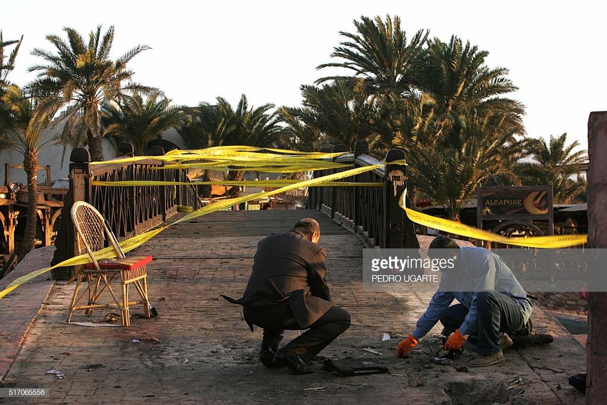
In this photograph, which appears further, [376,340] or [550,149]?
[550,149]

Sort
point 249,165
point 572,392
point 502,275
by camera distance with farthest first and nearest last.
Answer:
1. point 249,165
2. point 502,275
3. point 572,392

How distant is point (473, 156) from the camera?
24922mm

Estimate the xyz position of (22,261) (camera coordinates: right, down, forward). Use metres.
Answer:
(-3.56, 0.75, 9.12)

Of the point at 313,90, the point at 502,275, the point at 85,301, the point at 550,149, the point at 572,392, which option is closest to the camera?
the point at 572,392

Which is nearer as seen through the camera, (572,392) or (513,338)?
(572,392)

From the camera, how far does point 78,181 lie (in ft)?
25.9

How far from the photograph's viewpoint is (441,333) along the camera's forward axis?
575 centimetres

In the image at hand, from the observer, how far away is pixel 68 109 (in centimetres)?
2752

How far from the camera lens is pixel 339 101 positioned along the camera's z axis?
26.5 m

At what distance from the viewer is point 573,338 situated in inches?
217

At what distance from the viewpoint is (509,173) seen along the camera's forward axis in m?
28.3

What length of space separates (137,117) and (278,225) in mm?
20903

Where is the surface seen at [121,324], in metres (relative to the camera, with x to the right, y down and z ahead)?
(-1.52, 1.01, 5.99)

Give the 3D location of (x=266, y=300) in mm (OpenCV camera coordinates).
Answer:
(-249, 652, 4785)

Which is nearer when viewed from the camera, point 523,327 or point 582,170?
point 523,327

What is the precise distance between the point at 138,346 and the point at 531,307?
2.87m

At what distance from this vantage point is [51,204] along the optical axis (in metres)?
29.7

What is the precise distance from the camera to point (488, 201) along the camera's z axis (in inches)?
893

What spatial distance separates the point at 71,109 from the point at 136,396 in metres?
24.6

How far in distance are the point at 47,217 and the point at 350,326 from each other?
26813 mm

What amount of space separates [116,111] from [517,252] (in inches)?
726

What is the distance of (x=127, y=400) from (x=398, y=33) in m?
27.3
